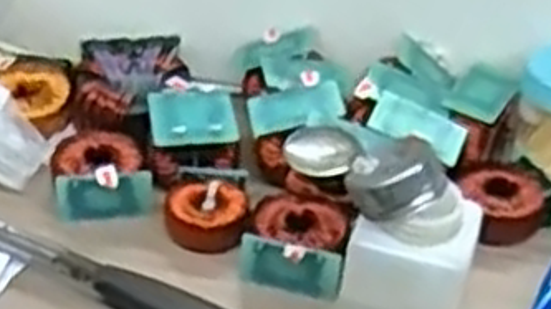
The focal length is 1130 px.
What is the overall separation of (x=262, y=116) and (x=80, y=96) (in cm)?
11.0

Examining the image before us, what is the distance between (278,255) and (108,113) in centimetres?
14.1

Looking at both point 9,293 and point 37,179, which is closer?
point 9,293

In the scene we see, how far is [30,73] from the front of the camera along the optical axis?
67.5cm

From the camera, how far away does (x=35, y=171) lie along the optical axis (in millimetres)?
621

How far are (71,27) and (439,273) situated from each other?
0.31 m

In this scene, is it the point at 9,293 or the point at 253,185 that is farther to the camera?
the point at 253,185

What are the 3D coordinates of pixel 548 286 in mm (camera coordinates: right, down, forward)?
(139, 68, 576)

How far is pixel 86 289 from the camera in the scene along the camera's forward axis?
0.56 meters

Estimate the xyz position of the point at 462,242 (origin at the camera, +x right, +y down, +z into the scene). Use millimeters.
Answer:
(83, 39, 501)

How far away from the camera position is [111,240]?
60.0 cm

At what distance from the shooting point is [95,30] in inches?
27.36

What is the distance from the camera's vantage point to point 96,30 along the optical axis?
695 millimetres

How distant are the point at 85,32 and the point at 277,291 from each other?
0.732 ft

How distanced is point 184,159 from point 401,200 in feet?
0.58

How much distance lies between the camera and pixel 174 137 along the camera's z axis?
1.966 ft

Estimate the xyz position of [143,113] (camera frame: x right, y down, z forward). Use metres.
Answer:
(-0.074, -0.023, 0.629)

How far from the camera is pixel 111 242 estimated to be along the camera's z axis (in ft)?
1.96

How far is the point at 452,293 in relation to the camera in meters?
0.50

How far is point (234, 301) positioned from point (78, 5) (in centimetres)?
22.7
